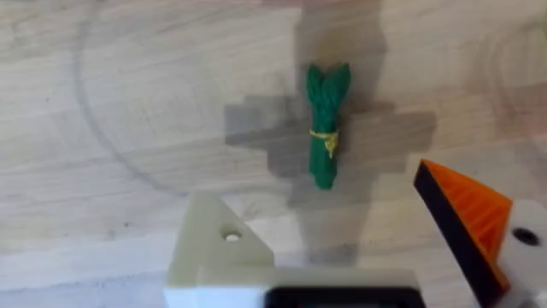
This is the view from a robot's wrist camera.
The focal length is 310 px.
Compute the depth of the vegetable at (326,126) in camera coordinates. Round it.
25 cm
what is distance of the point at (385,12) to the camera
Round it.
24 cm
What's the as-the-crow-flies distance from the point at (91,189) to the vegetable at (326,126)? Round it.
23 cm
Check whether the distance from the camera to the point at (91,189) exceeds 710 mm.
no
